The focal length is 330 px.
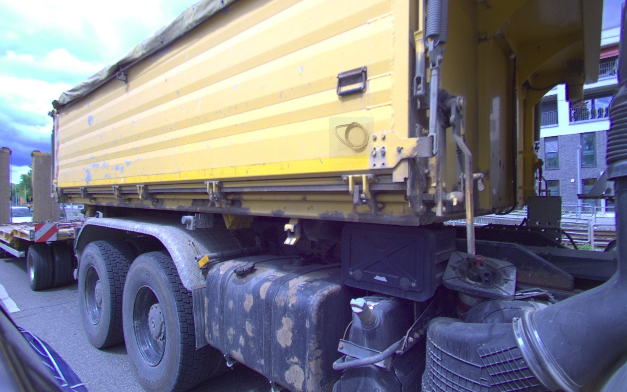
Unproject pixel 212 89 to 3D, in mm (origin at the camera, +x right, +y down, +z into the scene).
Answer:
(-466, -495, 1575)

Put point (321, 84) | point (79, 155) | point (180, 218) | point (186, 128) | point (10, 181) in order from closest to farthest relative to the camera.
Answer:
point (321, 84) → point (186, 128) → point (180, 218) → point (79, 155) → point (10, 181)

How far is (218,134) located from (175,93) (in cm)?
32

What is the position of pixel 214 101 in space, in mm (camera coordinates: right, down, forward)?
(-466, -451, 1615)

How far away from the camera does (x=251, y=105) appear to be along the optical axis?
185 cm

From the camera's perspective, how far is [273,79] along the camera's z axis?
152cm

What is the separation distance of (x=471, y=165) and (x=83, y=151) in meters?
3.49

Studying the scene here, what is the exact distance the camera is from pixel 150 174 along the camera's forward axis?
2361mm

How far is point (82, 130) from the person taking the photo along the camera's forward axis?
3310 mm

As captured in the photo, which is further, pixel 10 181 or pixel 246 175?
pixel 10 181

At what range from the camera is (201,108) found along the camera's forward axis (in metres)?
1.59

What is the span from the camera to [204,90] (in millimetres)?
1598

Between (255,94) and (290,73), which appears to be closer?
(290,73)

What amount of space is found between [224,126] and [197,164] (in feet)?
0.89

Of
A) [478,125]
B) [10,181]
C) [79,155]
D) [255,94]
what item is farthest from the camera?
[10,181]

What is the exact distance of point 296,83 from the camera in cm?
142

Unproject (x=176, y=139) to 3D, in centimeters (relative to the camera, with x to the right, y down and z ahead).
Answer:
(-71, -29, 175)

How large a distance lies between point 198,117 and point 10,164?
47.7ft

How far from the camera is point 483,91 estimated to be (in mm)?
1237

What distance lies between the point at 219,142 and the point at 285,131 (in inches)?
16.8

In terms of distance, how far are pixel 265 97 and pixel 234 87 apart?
168 millimetres

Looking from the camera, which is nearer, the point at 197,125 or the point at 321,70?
the point at 321,70

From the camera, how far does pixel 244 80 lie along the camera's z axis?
1.47 m
